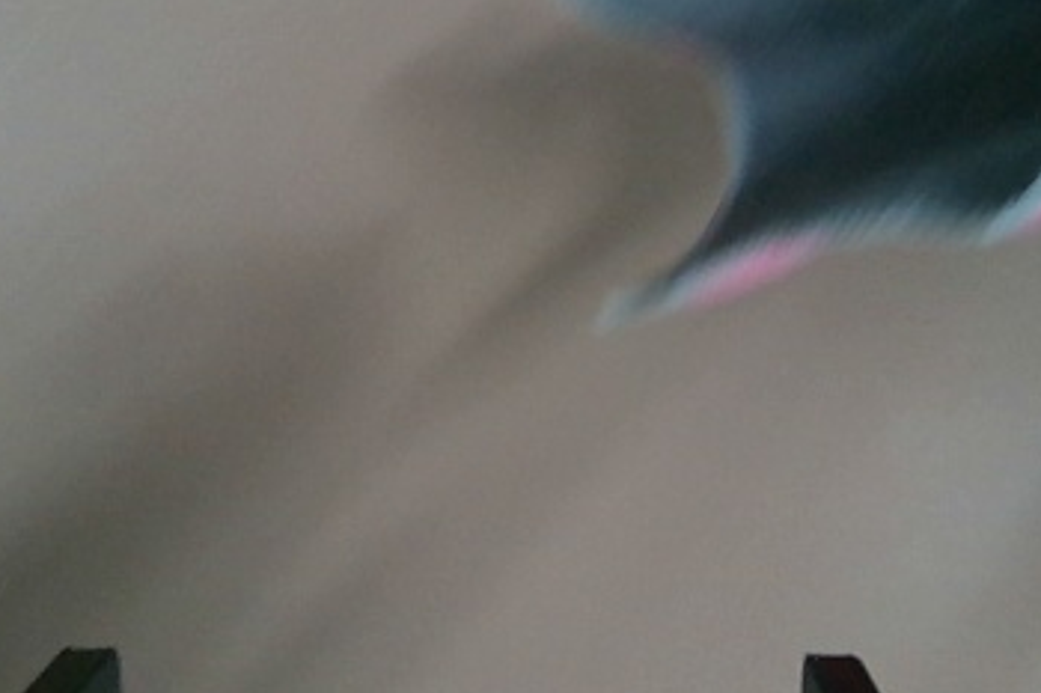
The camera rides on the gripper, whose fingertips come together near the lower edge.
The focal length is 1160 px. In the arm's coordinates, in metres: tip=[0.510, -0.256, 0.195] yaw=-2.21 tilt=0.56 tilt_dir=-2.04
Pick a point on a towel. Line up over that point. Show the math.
Towel: at (1009, 25)
Where the gripper would land: (144, 465)
Offset right in the image ≈ 0.145 m
Offset up in the image ≈ 0.109 m
Image right, in the arm's axes = (cos(yaw), sin(yaw)) = (cos(-2.21), sin(-2.21)) = (-0.597, -0.803)
Image up, in the arm's axes = (-sin(yaw), cos(yaw)) = (0.803, -0.597)
Move = offset right × image right + offset up × image up = 0.145 × (-0.597, -0.803) + 0.109 × (0.803, -0.597) = (0.001, -0.182) m
Goal = tip + move = (0.510, -0.256) + (0.001, -0.182) = (0.511, -0.438) m
Length of the move = √(0.001² + (-0.182)²) = 0.182 m
Lined up to begin with (within 0.02 m)? 0.182 ≥ 0.02, so no
